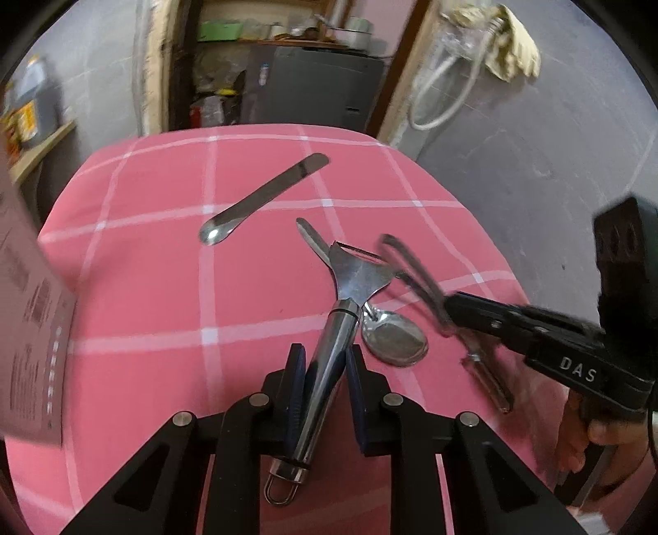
Estimate how far from the lens the spoon at [392, 338] is.
Answer:
approx. 146 mm
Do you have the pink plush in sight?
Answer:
nope
which is deeper point [270, 242] or point [427, 188]
Answer:
point [427, 188]
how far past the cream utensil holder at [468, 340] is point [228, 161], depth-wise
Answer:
The camera can't see the cream utensil holder from here.
Point [472, 346] from the table at [143, 288], distance?
Answer:
approx. 222 mm
